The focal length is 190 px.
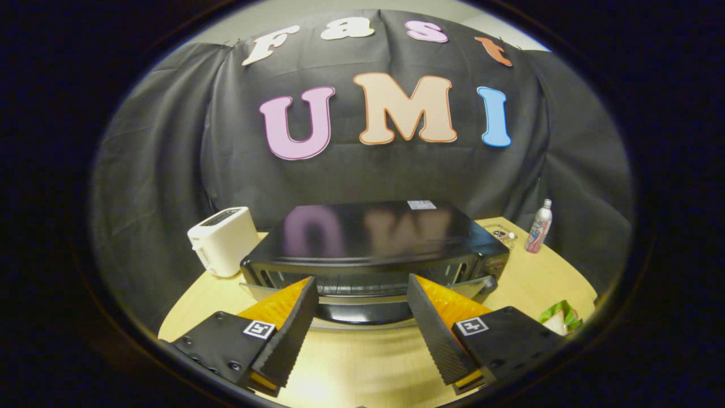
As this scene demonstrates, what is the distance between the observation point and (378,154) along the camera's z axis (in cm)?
59.4

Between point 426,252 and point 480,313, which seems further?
point 426,252

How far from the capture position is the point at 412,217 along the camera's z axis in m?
0.288

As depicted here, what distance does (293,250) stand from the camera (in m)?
0.208

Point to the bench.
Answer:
[351,362]

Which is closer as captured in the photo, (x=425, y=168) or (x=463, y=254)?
(x=463, y=254)

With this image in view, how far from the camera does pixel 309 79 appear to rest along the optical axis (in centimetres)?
47.4

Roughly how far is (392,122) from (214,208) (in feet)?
2.819

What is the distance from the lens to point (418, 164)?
607mm

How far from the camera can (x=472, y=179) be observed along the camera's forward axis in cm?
62.9

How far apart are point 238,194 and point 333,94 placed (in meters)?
0.574

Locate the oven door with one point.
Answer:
(362, 306)

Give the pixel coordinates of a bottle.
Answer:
[538, 226]

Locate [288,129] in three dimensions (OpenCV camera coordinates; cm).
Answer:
(-27.3, -32.8, 55.1)

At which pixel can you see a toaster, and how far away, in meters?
(222, 241), 0.350 meters

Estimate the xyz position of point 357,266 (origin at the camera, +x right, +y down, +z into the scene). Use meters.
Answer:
(-0.010, 0.065, 0.182)

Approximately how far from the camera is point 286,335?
64 millimetres

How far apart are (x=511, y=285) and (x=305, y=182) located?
0.723 metres

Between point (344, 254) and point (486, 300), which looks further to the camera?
point (486, 300)

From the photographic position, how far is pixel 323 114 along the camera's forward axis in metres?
0.531

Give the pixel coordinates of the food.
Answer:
(558, 320)

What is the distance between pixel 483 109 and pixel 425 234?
68.1 centimetres
